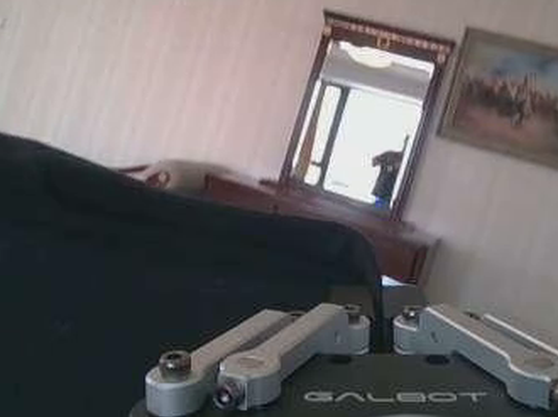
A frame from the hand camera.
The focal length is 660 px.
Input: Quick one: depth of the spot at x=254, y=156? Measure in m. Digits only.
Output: 3.74
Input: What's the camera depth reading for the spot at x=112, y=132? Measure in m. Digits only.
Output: 4.04
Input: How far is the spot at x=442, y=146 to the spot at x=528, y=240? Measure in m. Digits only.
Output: 0.64
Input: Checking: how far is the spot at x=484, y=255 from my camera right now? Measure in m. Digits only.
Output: 3.33
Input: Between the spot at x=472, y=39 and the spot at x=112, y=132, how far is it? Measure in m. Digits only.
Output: 2.16
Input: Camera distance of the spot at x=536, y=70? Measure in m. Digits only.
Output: 3.19
